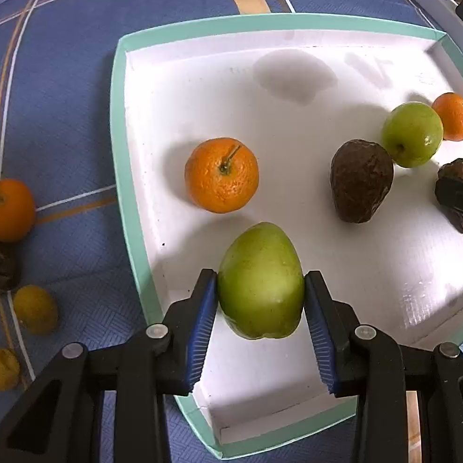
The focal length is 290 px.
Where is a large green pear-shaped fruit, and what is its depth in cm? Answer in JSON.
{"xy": [261, 282], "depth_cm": 10.1}
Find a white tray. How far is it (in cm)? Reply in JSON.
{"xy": [292, 86], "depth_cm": 18.0}
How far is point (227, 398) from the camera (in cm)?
12.0
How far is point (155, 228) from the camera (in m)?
0.14
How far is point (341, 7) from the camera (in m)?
0.22
